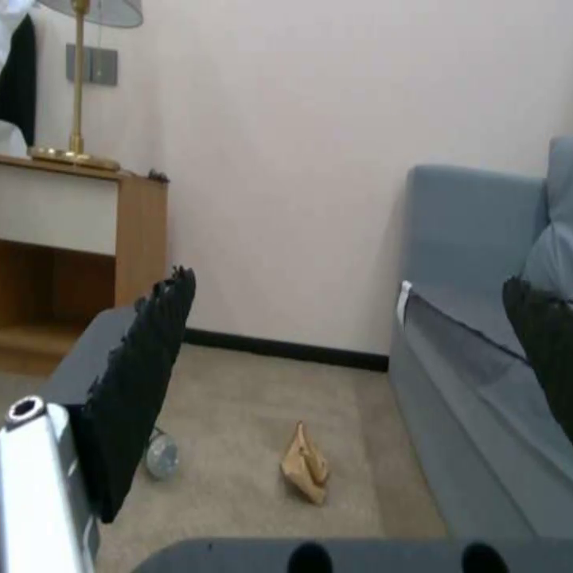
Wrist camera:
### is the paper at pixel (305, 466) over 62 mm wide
Yes

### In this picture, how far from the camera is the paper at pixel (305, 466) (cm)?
Measured from the camera, the paper at pixel (305, 466) is 78.0 cm away.

